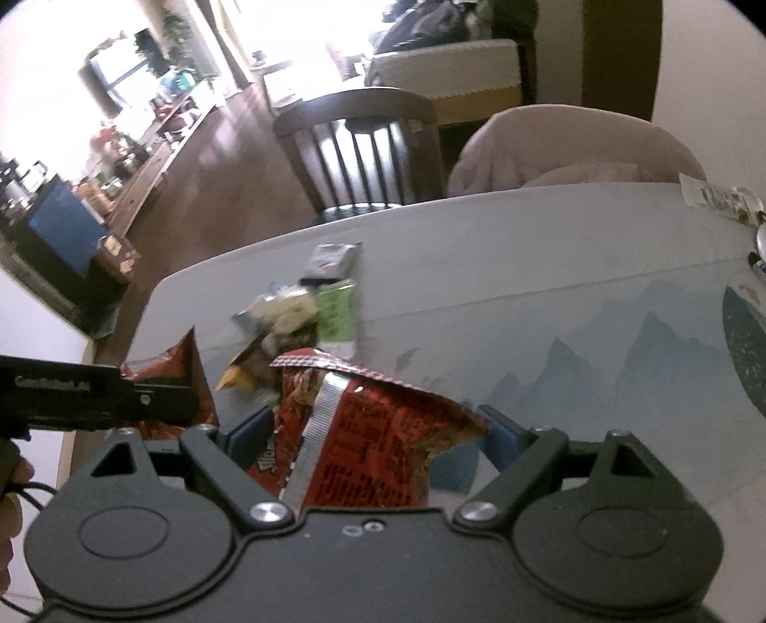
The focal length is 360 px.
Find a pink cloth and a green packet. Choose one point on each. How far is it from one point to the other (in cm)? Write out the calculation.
Pink cloth: pixel (546, 144), depth ≈ 54.6 cm
Green packet: pixel (336, 318), depth ≈ 40.6 cm
Gap in the image plane ≈ 48.9 cm
Depth gap = 54.6 − 40.6 = 14.0 cm
Total distance = √(gap in the image plane² + depth gap²) = √(48.9² + 14.0²) = 50.9 cm
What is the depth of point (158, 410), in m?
0.170
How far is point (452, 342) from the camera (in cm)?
37.6
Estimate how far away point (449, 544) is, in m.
0.049
